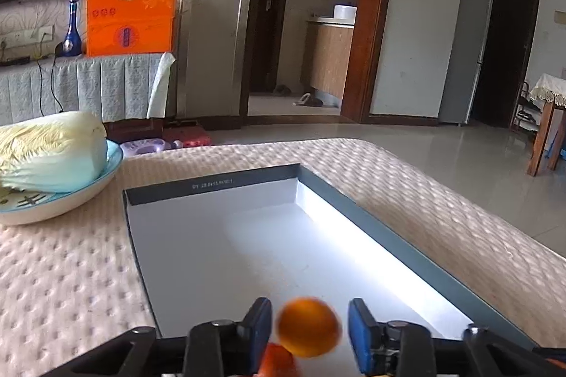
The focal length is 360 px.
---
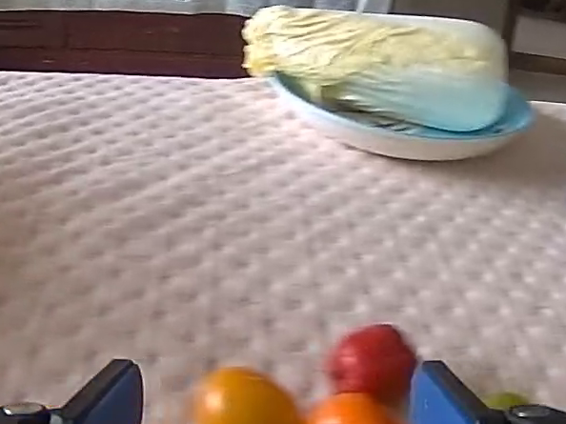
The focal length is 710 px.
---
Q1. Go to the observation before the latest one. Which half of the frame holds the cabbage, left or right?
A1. left

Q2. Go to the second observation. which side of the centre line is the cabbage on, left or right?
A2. right

